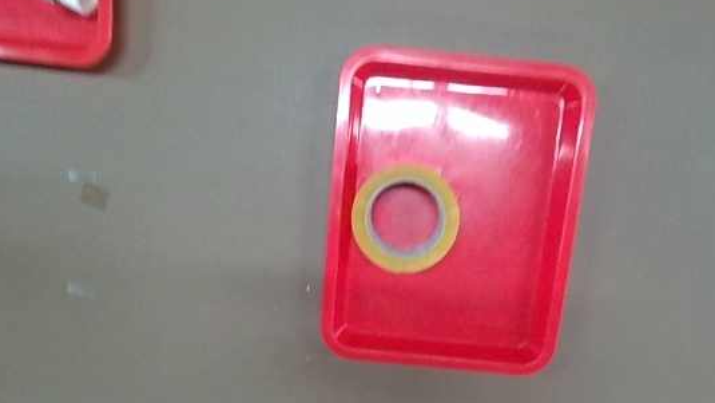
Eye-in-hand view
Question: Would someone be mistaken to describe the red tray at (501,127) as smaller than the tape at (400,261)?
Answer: yes

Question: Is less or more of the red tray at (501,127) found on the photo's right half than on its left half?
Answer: more

